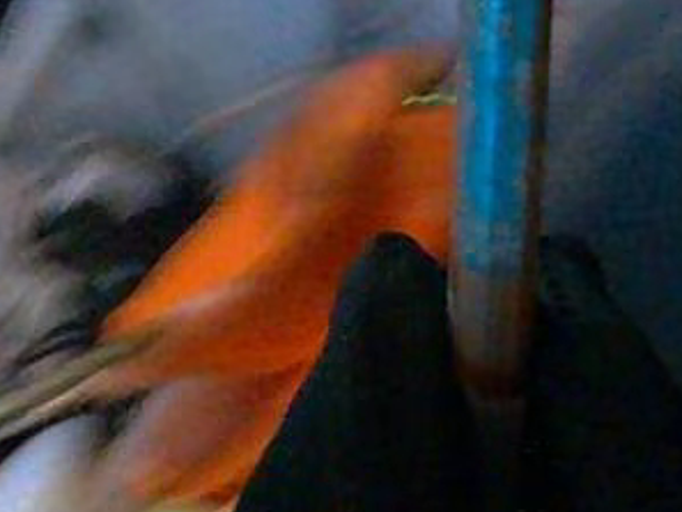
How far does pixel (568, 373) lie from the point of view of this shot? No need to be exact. Maybe 3 inches.
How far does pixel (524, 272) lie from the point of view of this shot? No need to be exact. Maybe 3 inches.
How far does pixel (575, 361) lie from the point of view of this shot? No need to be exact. Maybe 3 inches.
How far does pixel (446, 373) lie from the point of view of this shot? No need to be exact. Maybe 3 inches.
